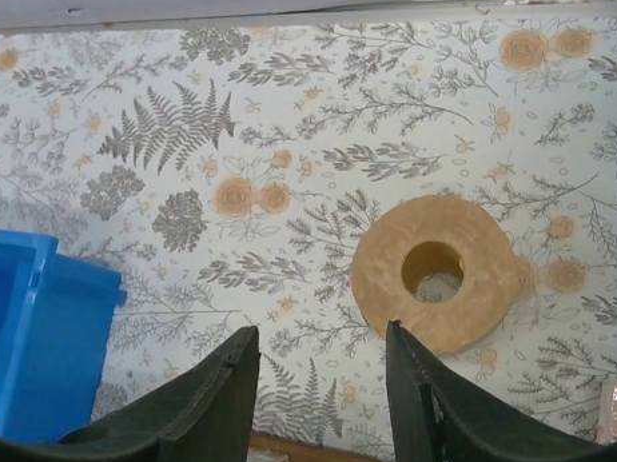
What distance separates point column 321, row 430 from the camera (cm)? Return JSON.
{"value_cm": 43.0}
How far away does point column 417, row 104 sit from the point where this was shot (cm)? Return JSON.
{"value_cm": 47.8}
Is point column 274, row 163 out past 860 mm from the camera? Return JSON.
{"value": false}
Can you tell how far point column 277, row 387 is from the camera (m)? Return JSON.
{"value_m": 0.450}
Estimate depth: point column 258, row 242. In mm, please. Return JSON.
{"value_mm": 489}
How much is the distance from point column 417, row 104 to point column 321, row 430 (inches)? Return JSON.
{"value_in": 11.7}
